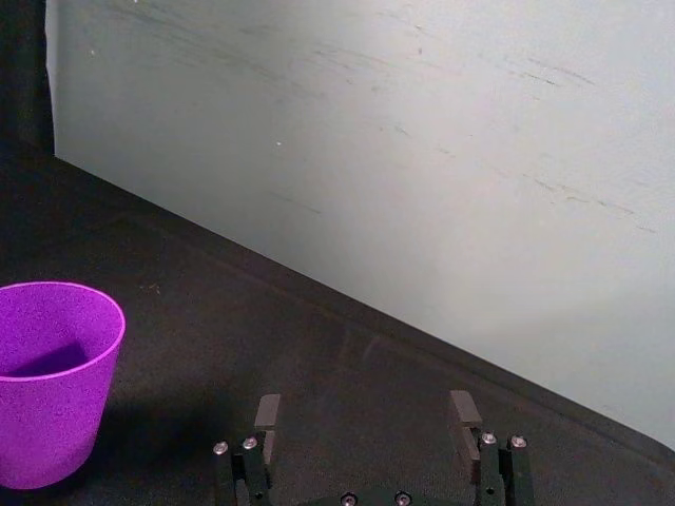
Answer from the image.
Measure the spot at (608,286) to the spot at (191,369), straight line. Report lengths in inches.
24.3 in.

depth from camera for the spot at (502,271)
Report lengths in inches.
26.5 in.

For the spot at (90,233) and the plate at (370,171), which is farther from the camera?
Can't see any plate.

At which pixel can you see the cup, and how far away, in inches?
(53,381), 6.1 in

